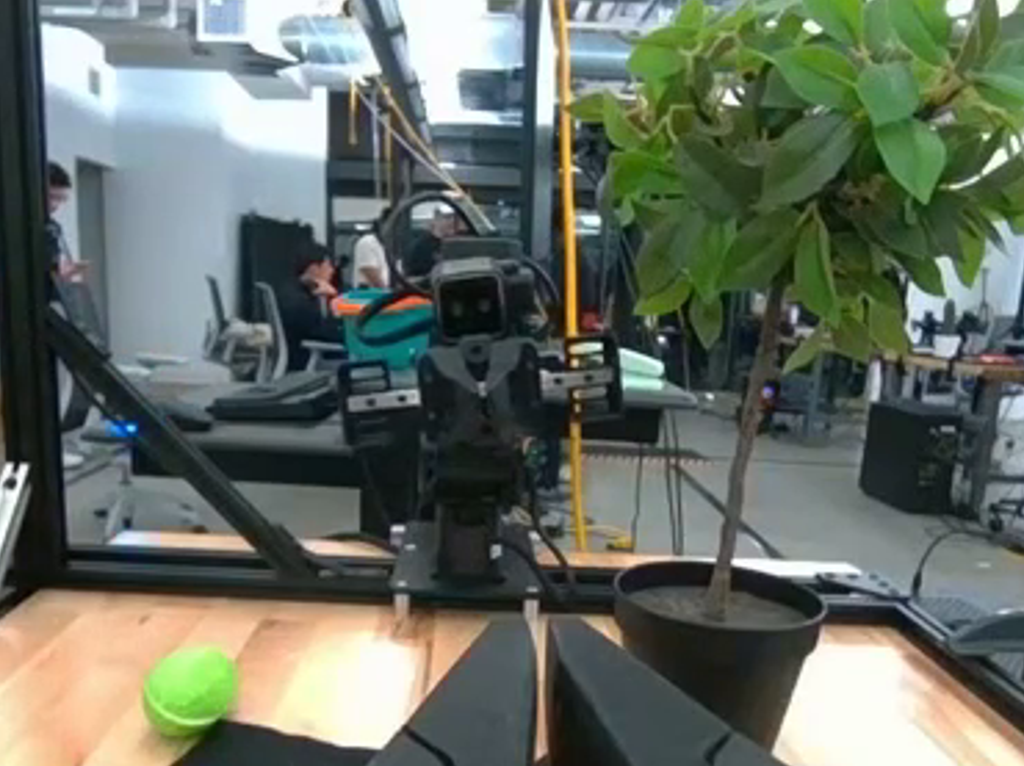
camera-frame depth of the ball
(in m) ~0.514 m.
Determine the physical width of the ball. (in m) ~0.051 m.
